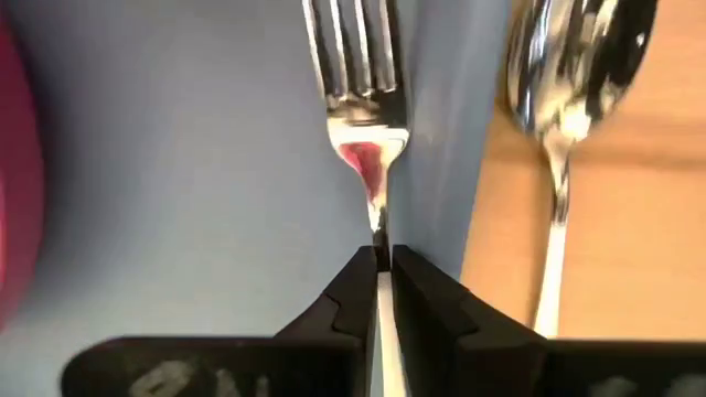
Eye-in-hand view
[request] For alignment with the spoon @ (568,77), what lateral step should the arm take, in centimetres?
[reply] It comes to 4.7 centimetres to the right.
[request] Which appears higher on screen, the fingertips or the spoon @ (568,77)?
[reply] In the image, the spoon @ (568,77) appears higher than the fingertips.
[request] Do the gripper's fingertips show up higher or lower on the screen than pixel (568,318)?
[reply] The gripper's fingertips are higher in the picture.
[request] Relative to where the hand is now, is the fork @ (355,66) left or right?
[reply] Easy: left.
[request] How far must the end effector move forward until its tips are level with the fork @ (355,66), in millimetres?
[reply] 8 millimetres forward.
